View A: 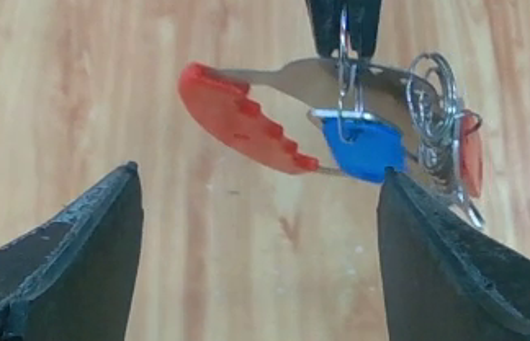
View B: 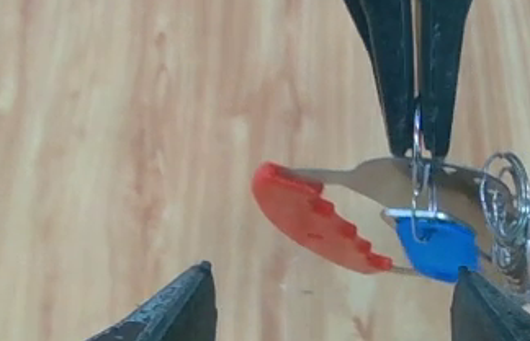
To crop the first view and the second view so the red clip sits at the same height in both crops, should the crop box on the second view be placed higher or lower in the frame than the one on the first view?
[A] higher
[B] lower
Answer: [B]
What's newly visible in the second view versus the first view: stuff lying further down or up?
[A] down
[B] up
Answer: [B]
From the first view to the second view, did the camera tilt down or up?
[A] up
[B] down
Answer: [A]
